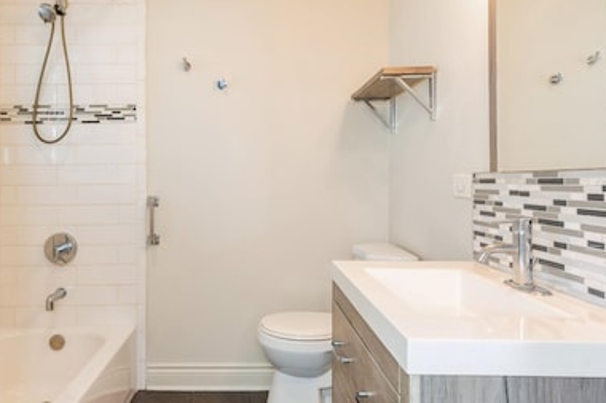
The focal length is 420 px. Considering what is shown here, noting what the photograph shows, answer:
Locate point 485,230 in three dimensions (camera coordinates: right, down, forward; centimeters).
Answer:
(58, 9, 150)

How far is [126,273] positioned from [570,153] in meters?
2.10

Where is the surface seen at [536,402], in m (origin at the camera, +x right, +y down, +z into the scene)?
(0.37, 0.32, 0.76)

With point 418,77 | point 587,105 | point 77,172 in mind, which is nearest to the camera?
point 587,105

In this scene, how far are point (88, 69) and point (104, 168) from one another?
0.57 metres

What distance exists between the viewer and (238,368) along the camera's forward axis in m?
2.42

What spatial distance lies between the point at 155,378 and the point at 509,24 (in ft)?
7.69

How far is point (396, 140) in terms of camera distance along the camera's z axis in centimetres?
235

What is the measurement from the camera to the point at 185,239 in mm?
2367

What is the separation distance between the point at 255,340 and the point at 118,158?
1.29 m

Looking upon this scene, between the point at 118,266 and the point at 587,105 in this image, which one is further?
the point at 118,266

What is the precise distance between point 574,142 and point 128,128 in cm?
203

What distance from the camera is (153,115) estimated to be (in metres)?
2.30

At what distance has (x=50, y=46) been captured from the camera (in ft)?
7.06

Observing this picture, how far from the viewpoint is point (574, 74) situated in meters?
1.11

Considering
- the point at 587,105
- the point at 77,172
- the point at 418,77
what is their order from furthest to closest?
1. the point at 77,172
2. the point at 418,77
3. the point at 587,105

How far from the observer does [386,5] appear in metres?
2.45

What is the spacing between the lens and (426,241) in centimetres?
199

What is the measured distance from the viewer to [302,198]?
2.44 metres

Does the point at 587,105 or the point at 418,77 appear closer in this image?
the point at 587,105

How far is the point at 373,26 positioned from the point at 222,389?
2.23 meters

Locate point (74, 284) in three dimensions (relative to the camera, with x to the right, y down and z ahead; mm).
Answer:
(-1309, 471, 2278)
